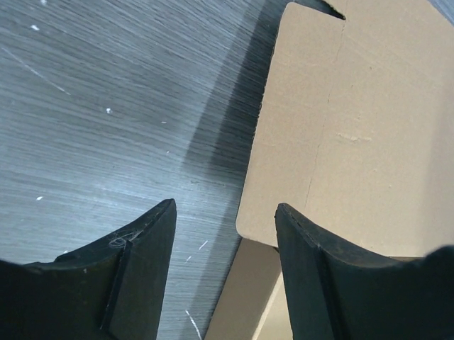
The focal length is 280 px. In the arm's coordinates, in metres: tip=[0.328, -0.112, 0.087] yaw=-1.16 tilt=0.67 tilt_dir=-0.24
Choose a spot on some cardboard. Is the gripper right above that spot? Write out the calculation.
Cardboard: at (353, 145)
Where the gripper would land: (182, 161)
Error right in the image ≈ 0.129 m
Error up in the image ≈ 0.009 m
Image right, in the arm's axes = (cos(yaw), sin(yaw)) = (cos(-1.16), sin(-1.16)) = (0.399, -0.917)
Image up, in the arm's axes = (-sin(yaw), cos(yaw)) = (0.917, 0.399)
Move = error right × image right + error up × image up = 0.129 × (0.399, -0.917) + 0.009 × (0.917, 0.399) = (0.060, -0.115) m
Target = tip + move = (0.328, -0.112) + (0.060, -0.115) = (0.388, -0.227) m
Distance to move = √(0.060² + (-0.115)²) = 0.130 m
Lined up (within 0.02 m)? 0.130 ≥ 0.02, so no
